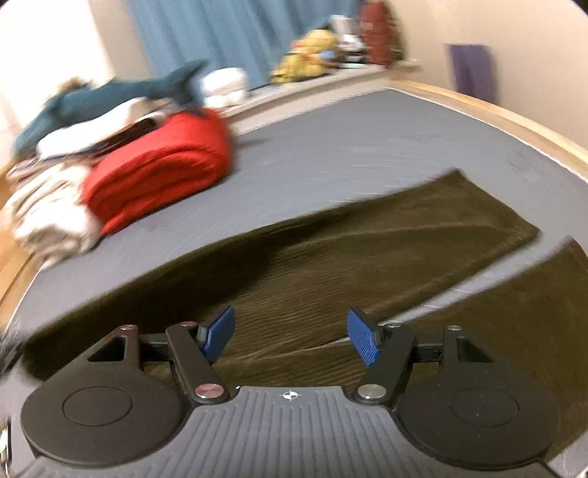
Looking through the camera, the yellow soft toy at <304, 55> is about 1.205 m away.
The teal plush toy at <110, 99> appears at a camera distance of 0.792 m.
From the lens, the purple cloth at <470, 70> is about 0.780 m away.
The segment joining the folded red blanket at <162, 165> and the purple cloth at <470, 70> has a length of 1.230 m.
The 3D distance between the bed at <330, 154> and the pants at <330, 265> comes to 0.464 m.
